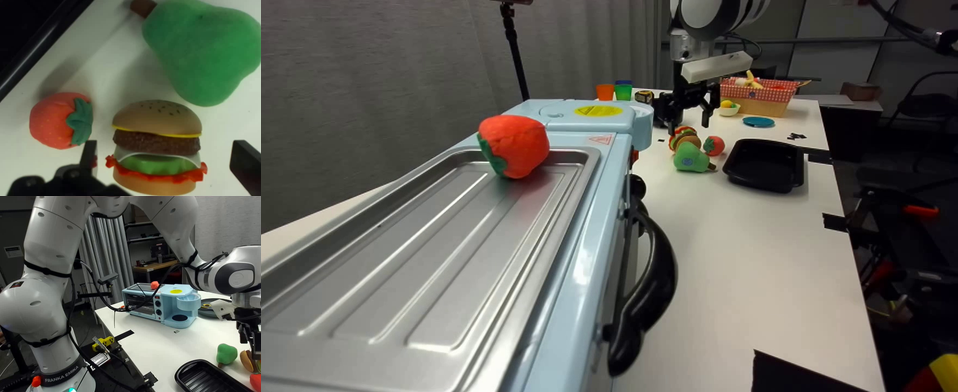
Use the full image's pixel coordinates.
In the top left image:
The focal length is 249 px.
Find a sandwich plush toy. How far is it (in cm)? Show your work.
Pixel: (157, 144)
Edge pixels: (156, 99), (156, 195)
Apparent span = 195 - 99 = 96 px
Physical span ~ 6.4 cm
Depth = focal length * physical span / apparent span = 249 * 6.4 / 96 = 16.6 cm
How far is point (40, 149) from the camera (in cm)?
25.3
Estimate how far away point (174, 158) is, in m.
0.157
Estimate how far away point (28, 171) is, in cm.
26.6
